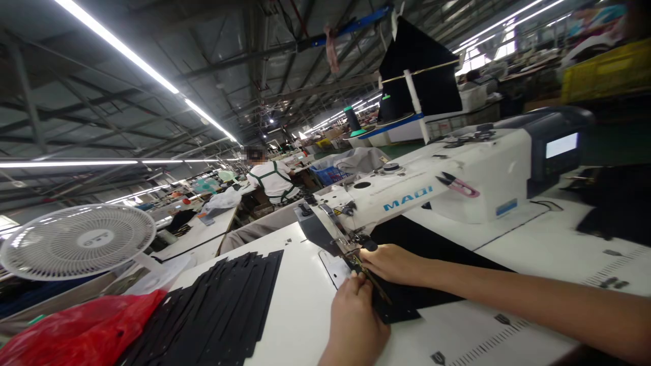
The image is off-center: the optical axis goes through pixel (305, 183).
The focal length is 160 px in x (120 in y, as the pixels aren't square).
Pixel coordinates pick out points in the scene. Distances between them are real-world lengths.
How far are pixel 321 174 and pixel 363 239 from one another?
135.2cm

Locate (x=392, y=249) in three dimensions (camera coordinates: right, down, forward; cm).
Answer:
(15.5, 15.7, 28.3)

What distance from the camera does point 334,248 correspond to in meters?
0.280

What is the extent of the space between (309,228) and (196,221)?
5.620 ft

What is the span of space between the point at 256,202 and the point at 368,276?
2.349 meters

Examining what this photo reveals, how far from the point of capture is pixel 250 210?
2027 mm

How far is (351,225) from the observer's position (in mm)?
252

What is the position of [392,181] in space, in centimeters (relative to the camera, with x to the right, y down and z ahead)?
(14.6, -0.3, 26.6)

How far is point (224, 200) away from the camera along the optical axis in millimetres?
1396

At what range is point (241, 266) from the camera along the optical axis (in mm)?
483

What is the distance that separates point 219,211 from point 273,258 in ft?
3.991

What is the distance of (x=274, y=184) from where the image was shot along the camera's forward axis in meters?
1.513

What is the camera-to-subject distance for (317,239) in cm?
25.6

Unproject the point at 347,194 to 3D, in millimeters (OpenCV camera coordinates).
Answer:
(71, 26, 269)

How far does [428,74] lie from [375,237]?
68.0 centimetres

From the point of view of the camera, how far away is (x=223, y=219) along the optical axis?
1.307 metres

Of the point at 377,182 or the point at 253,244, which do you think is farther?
the point at 253,244

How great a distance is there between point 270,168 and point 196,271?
3.647ft

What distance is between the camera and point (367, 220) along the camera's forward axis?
0.865 feet

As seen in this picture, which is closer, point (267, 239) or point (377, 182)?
point (377, 182)
